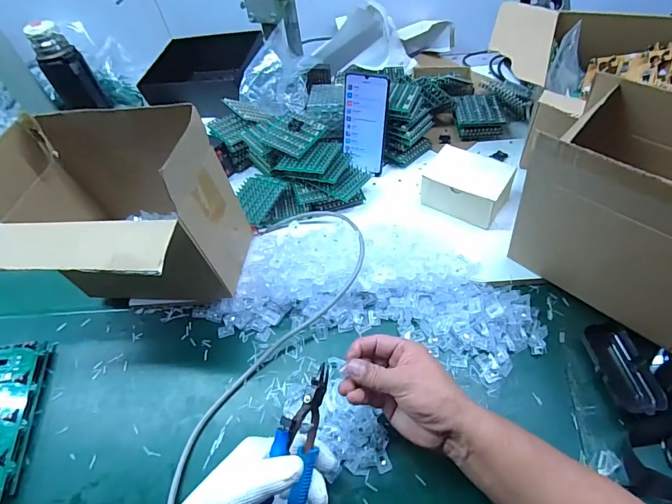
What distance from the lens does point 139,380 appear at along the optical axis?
536mm

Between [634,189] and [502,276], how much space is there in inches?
8.58

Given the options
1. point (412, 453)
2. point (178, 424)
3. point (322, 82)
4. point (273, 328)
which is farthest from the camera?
point (322, 82)

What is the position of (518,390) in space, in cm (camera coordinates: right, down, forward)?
(22.4, 16.9, 47.2)

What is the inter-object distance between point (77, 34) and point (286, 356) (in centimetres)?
90.9

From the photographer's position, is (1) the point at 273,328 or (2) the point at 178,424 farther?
(1) the point at 273,328

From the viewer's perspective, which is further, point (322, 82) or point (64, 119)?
point (322, 82)

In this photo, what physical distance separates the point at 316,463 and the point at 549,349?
0.32m

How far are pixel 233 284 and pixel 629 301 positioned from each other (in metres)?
0.51

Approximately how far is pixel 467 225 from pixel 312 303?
0.890 feet

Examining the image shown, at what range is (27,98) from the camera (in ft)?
2.68

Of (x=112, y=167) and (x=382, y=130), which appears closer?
(x=112, y=167)

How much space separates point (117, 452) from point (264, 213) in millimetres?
365

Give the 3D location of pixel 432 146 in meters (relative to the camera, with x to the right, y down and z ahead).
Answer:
(0.183, -0.199, 0.739)

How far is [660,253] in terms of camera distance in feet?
1.29

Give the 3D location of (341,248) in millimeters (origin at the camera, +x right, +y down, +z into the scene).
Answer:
(9, -5, 570)

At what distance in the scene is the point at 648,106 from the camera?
16.11 inches

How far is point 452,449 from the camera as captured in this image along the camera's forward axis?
1.247 ft

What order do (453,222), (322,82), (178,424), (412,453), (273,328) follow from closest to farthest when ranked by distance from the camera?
(412,453) → (178,424) → (273,328) → (453,222) → (322,82)

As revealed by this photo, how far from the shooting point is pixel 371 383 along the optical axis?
1.318 feet

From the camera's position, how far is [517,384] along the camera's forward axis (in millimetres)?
476

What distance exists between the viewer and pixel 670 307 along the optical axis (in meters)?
0.41

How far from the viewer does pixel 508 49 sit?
1.881ft
